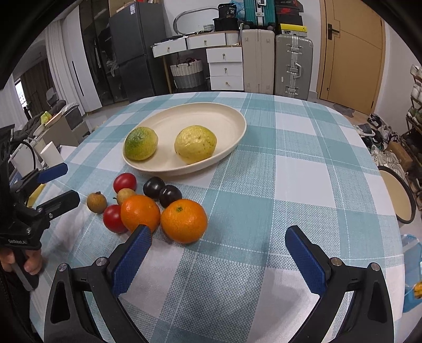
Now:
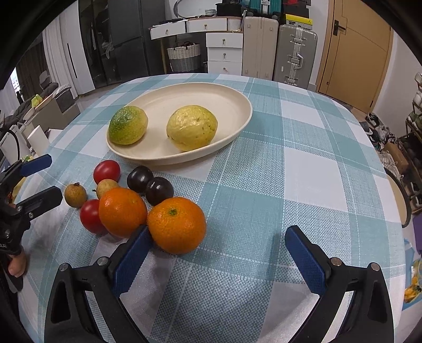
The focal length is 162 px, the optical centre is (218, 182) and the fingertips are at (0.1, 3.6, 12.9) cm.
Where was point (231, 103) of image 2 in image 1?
[229, 120]
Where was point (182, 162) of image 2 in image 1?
[188, 172]
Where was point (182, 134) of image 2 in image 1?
[187, 150]
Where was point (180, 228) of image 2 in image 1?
[186, 222]
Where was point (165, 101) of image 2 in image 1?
[172, 120]
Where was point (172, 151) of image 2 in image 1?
[179, 164]
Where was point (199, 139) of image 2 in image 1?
[201, 153]
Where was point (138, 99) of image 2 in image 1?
[147, 119]
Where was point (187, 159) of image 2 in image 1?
[192, 170]
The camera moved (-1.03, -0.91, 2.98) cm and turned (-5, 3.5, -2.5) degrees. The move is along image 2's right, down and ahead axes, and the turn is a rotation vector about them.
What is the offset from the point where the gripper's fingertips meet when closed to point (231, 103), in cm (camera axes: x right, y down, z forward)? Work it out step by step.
Match in image 1: (229, 120)
Lens distortion: small
Without the rotation = (229, 120) rotated by (5, -3.5, 2.5) degrees = (222, 104)
Disparity in x = 222 - 231 = -9 px, too small to triangulate
Depth by eye ≈ 21.8 cm
Right of the camera ≈ 1.9 cm
Down from the camera ≈ -11.7 cm
Offset = (right, down, depth) - fingertips = (1.9, -11.7, 21.8) - (0.1, 3.6, 12.9) = (1.8, -15.3, 8.9) cm
Between the fingers? no
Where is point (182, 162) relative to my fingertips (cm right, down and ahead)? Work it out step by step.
Match in image 1: (188, 172)
Lens distortion: small
Without the rotation = (188, 172) rotated by (5, -3.5, 2.5) degrees = (178, 156)
Disparity in y = 156 - 162 = -6 px, too small to triangulate
Depth by eye ≈ 14.8 cm
Right of the camera = (x - centre x) · depth / focal length = (182 - 218) · 14.8 / 162 = -3.3 cm
Down from the camera = (y - centre y) · depth / focal length = (162 - 182) · 14.8 / 162 = -1.8 cm
Offset = (right, down, depth) - fingertips = (-3.3, -1.8, 14.8) - (0.1, 3.6, 12.9) = (-3.4, -5.4, 1.9) cm
Between the fingers? no
